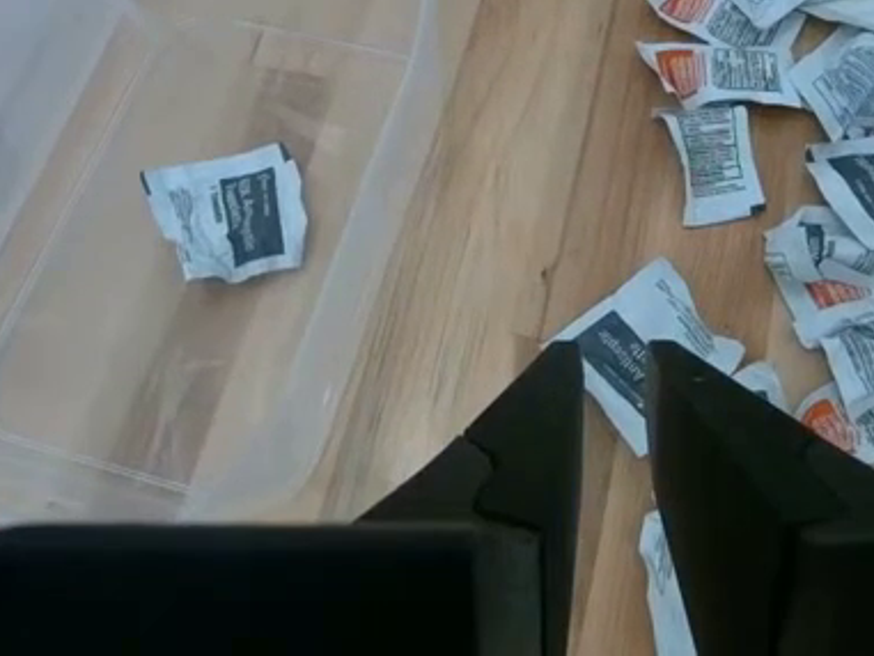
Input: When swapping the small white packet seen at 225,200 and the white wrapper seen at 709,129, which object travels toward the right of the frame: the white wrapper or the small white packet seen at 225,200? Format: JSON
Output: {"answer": "the small white packet"}
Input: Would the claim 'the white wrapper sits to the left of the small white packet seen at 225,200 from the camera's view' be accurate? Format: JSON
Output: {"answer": "no"}
